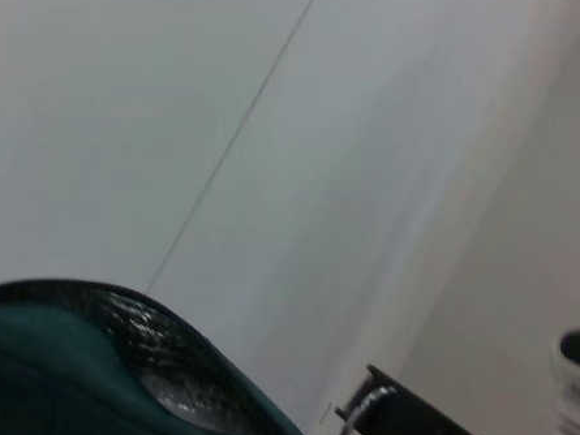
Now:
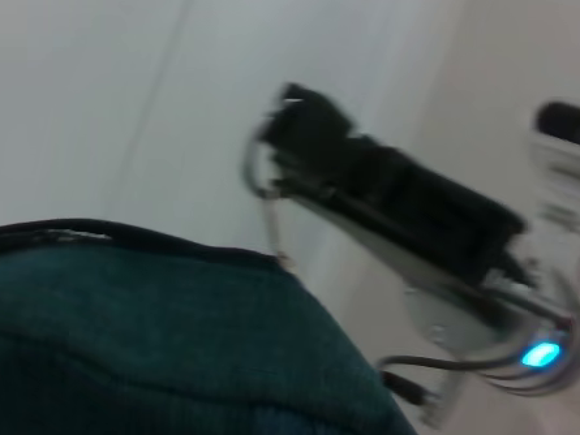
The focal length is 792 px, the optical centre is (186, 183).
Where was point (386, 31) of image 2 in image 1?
[432, 165]
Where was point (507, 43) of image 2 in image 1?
[551, 193]
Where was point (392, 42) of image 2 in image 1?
[438, 175]
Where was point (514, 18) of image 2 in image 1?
[560, 171]
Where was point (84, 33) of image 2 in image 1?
[152, 131]
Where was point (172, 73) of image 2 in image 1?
[224, 176]
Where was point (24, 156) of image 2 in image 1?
[81, 230]
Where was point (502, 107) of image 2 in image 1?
[539, 254]
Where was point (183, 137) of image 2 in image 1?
[224, 234]
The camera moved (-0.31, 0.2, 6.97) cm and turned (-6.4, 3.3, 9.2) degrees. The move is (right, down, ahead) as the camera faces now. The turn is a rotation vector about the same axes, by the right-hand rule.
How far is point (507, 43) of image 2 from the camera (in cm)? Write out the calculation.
In image 1: (551, 193)
Lens distortion: small
Corrected for the turn = (551, 193) rotated by (6.4, -3.3, -9.2) degrees = (490, 51)
Shift in x = 490 − 507 = -17 px
Pixels from centre = 490 − 186 = 304 px
Depth = (focal length × move right − pixels from centre × move ahead) / shift = (792 × (-0.31) − 304 × 6.97) / (-17) = (-245.52 − 2118.88) / (-17) = -2364.4 / (-17) = 139.1 cm
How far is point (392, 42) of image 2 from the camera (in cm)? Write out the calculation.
In image 1: (438, 175)
Lens distortion: small
Corrected for the turn = (438, 175) rotated by (6.4, -3.3, -9.2) degrees = (379, 51)
Shift in x = 379 − 392 = -13 px
Pixels from centre = 379 − 186 = 193 px
Depth = (focal length × move right − pixels from centre × move ahead) / shift = (792 × (-0.31) − 193 × 6.97) / (-13) = (-245.52 − 1345.21) / (-13) = -1590.73 / (-13) = 122.4 cm
